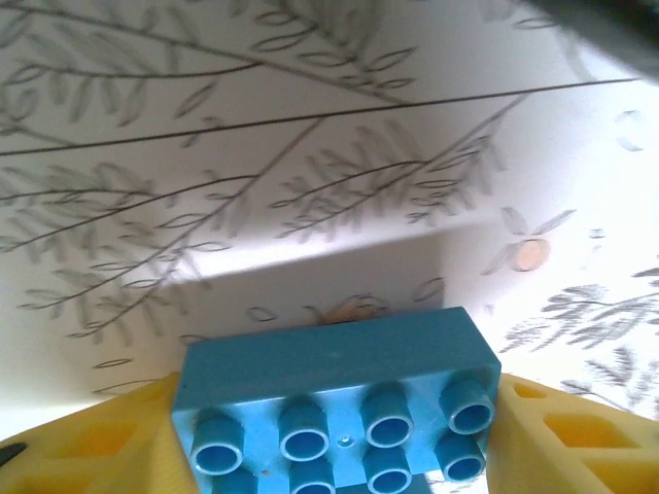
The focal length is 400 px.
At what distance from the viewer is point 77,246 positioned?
7.4cm

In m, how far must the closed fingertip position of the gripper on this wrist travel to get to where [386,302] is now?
0.024

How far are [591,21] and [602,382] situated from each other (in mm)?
110

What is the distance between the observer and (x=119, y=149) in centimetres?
6.7

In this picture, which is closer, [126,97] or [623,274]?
[126,97]

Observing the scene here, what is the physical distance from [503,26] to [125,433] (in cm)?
9.8

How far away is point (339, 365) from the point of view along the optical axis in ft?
0.258

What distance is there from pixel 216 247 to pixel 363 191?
0.031m

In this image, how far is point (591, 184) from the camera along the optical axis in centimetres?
9.0

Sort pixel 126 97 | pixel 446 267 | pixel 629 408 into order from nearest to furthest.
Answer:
pixel 126 97 < pixel 446 267 < pixel 629 408

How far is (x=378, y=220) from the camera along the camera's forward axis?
8.4cm

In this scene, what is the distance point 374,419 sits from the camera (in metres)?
0.073

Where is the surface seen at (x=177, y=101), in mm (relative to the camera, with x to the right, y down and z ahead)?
(-26, -24, 66)

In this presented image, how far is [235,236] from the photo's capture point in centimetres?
7.9

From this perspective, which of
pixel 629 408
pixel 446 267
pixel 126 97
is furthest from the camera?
pixel 629 408

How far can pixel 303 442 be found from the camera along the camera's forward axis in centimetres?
7.5

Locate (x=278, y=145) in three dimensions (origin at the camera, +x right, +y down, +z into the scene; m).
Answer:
(-0.010, -0.018, 0.072)

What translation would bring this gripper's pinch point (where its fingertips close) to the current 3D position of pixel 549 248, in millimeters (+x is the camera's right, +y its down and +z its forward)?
(51, -34, 3)

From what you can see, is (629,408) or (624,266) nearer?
(624,266)

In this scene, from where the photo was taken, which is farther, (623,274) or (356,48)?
(623,274)

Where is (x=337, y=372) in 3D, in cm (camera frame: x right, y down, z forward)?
(0.1, 2.4, 7.7)

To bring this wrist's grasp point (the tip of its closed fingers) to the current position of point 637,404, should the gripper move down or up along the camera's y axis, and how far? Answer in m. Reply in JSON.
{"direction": "down", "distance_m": 0.021}

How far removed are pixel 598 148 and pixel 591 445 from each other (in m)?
0.060

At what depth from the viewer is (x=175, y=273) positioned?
3.17 inches

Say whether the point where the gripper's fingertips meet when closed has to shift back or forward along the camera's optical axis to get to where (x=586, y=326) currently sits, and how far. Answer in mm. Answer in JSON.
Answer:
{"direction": "forward", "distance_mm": 21}

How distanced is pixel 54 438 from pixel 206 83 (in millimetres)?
64

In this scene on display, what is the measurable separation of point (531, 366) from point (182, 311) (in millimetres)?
99
